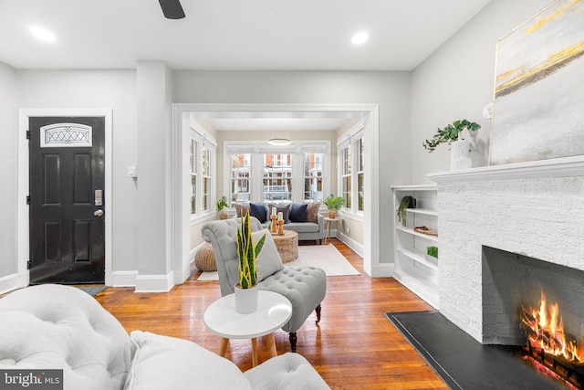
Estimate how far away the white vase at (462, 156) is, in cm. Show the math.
Edges: (461, 139), (461, 169)
Physical size ≈ 25.8 cm
Size in pixels = 169 - 139 = 30 px
Focal length ≈ 270 px
Distance from the camera = focal length · physical size / size in pixels = 270 · 25.8 / 30 = 232.2 cm
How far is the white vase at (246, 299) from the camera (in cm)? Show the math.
Edges: (238, 285), (238, 313)
Physical size ≈ 15.5 cm
Size in pixels = 313 - 285 = 28 px
Distance from the camera = focal length · physical size / size in pixels = 270 · 15.5 / 28 = 149.5 cm
